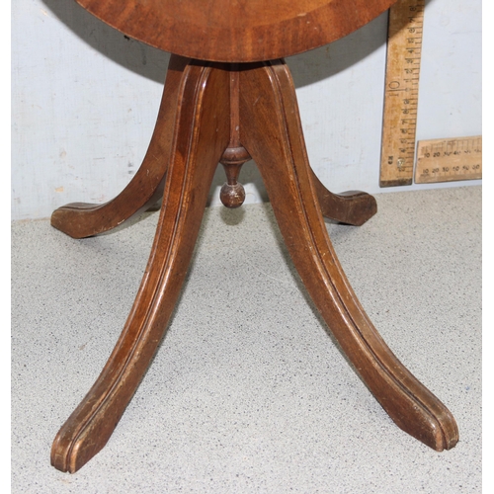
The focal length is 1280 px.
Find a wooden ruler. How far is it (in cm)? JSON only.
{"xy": [449, 160], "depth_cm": 142.4}
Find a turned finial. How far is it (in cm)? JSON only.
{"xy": [232, 173], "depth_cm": 108.2}
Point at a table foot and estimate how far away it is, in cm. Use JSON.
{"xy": [161, 268], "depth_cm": 103.6}
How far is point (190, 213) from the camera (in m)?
1.037
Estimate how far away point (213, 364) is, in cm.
110.9
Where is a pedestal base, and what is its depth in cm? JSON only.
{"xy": [185, 196], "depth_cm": 102.9}
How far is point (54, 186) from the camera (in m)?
1.345
